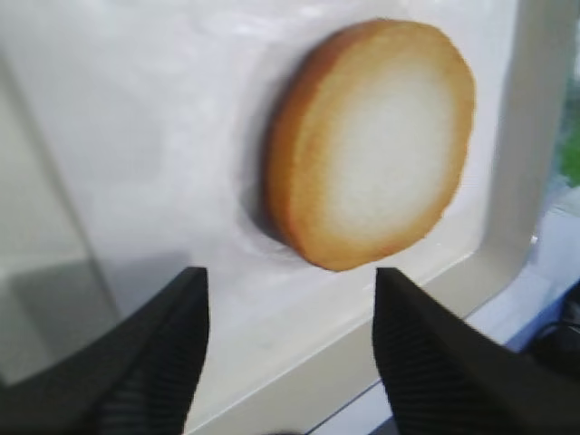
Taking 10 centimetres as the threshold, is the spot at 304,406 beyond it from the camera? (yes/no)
yes

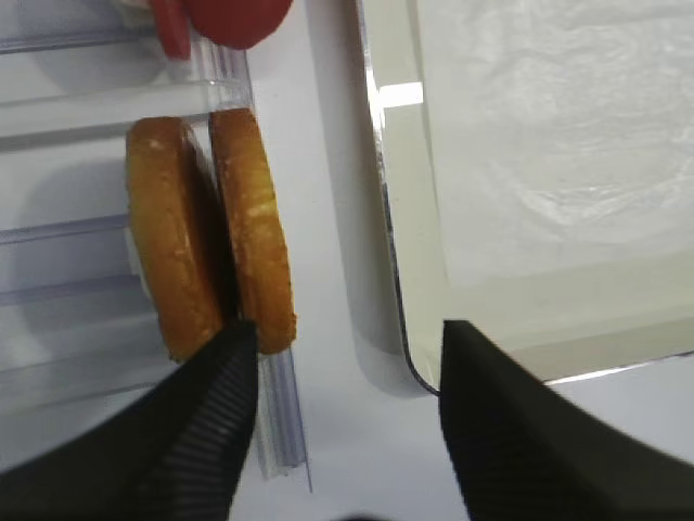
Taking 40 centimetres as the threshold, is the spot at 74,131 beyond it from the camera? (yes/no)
no

